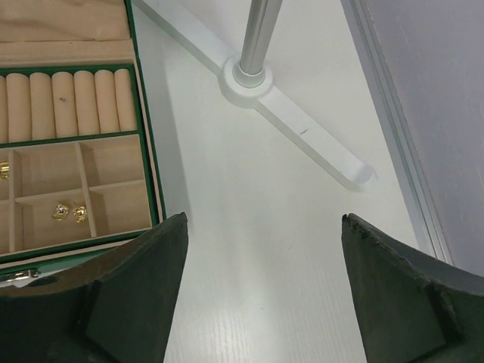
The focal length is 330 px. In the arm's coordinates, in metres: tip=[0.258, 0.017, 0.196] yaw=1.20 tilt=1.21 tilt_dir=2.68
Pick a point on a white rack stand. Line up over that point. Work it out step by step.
White rack stand: pixel (243, 71)
Going straight down, the gripper lands at: (218, 256)
Error right in the picture ≈ 0.012 m
Error up in the picture ≈ 0.185 m
Picture right, in the arm's axes = (cos(yaw), sin(yaw)) = (cos(1.20), sin(1.20)) = (0.362, 0.932)
Picture up, in the arm's axes = (-sin(yaw), cos(yaw)) = (-0.932, 0.362)
Move = error right * picture right + error up * picture up = 0.012 * (0.362, 0.932) + 0.185 * (-0.932, 0.362) = (-0.168, 0.078) m
New position = tip + move = (0.258, 0.017) + (-0.168, 0.078) = (0.090, 0.095) m
Length of the move = sqrt((-0.168)^2 + 0.078^2) = 0.185 m
Already lined up (within 0.02 m)? 0.185 >= 0.02, so no
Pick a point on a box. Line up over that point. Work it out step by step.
Box: pixel (38, 39)
Going straight down, the gripper lands at: (218, 256)
Error right in the picture ≈ -0.166 m
Error up in the picture ≈ 0.167 m
Picture right, in the arm's axes = (cos(yaw), sin(yaw)) = (cos(1.20), sin(1.20)) = (0.362, 0.932)
Picture up, in the arm's axes = (-sin(yaw), cos(yaw)) = (-0.932, 0.362)
Move = error right * picture right + error up * picture up = -0.166 * (0.362, 0.932) + 0.167 * (-0.932, 0.362) = (-0.216, -0.094) m
New position = tip + move = (0.258, 0.017) + (-0.216, -0.094) = (0.042, -0.077) m
Length of the move = sqrt((-0.216)^2 + (-0.094)^2) = 0.236 m
Already lined up (within 0.02 m)? 0.236 >= 0.02, so no
